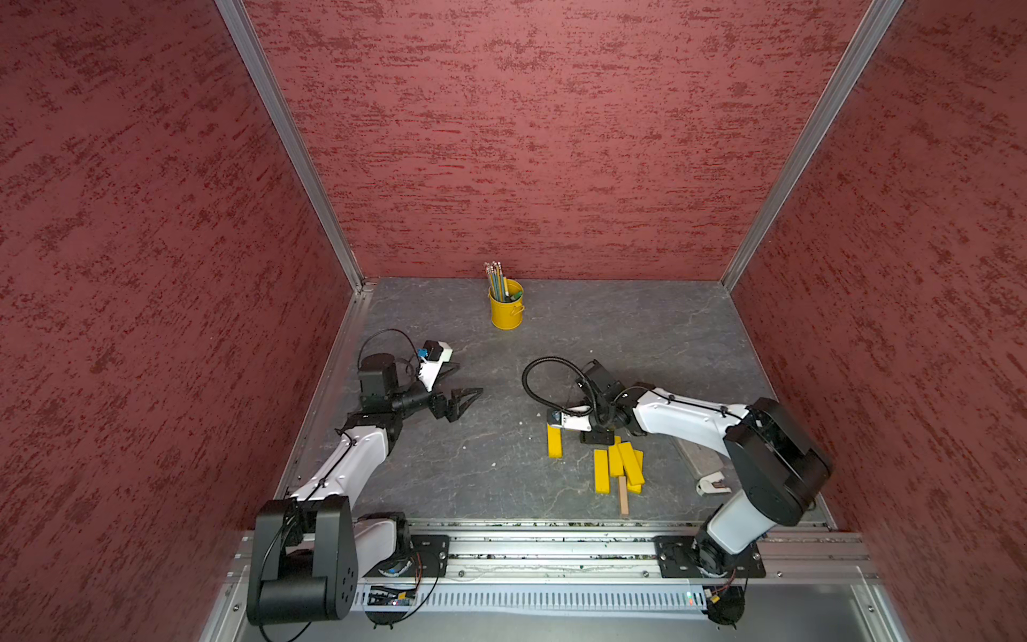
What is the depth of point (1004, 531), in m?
0.545
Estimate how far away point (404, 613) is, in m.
0.698
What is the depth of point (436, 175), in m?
0.981
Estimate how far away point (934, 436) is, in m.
0.639
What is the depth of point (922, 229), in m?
0.663
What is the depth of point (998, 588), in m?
0.554
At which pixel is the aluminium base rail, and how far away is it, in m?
(511, 551), 0.774 m
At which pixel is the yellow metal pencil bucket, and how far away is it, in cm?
(506, 313), 106.1 cm
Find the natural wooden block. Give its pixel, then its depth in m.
(623, 486), 0.826 m
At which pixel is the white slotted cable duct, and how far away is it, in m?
(475, 596), 0.717 m
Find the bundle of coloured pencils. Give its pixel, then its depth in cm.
(497, 283), 104.0 cm
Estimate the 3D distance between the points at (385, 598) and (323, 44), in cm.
108.1
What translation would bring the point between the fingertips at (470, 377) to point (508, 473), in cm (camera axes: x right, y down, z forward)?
8.1, 21.7, 3.1
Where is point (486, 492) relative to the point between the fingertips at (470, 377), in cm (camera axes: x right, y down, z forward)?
3.4, 24.7, 0.6
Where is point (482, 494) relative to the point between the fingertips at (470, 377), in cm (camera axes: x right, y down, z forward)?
2.5, 25.1, 0.4
